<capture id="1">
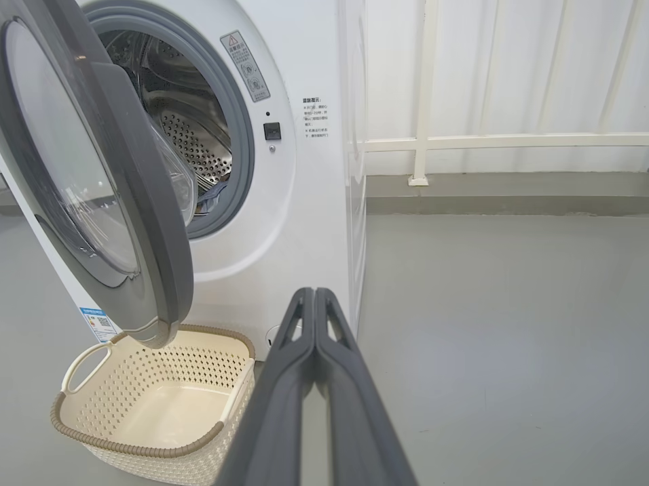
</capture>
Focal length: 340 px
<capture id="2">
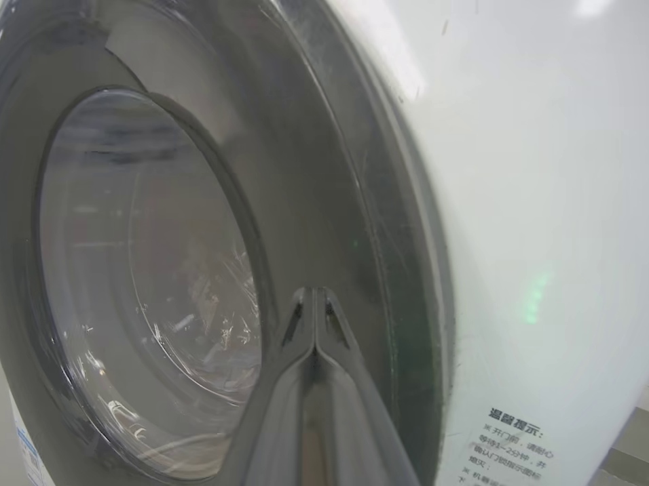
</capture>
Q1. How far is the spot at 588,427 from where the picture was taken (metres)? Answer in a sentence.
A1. The spot at 588,427 is at a depth of 0.109 metres.

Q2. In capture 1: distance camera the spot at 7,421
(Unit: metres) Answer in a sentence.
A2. The distance from the camera to the spot at 7,421 is 0.560 metres.

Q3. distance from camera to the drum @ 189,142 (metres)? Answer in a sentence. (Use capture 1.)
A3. By my estimate, the drum @ 189,142 is 0.754 metres from the camera.

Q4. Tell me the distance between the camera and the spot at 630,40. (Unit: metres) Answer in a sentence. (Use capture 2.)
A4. From where the picture was taken, the spot at 630,40 is about 0.092 metres away.

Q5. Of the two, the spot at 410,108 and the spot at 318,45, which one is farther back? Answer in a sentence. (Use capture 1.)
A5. Between the spot at 410,108 and the spot at 318,45, the more distant from the lens is the spot at 410,108.

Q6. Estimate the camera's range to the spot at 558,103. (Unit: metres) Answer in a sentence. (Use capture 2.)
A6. By my estimate, the spot at 558,103 is 0.102 metres from the camera.

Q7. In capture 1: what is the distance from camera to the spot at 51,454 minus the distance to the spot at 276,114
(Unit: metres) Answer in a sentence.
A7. Seen from the camera, the spot at 51,454 lies further off than the spot at 276,114 by about 0.099 metres.

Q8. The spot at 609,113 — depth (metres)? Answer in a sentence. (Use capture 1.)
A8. The distance from the camera to the spot at 609,113 is 1.068 metres.

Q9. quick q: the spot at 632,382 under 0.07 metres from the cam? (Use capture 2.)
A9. no

